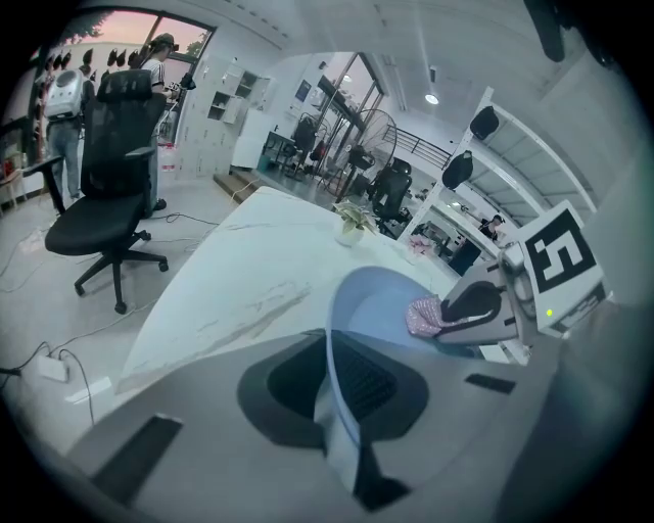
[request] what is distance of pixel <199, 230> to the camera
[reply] 1.214 meters
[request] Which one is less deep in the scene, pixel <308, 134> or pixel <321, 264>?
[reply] pixel <321, 264>
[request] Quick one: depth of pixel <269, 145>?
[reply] 2.614 meters
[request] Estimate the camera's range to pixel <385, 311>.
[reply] 0.182 meters
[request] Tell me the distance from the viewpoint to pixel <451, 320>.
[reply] 0.160 meters
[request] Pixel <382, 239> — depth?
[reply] 0.453 meters
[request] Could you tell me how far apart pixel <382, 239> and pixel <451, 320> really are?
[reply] 0.324 meters
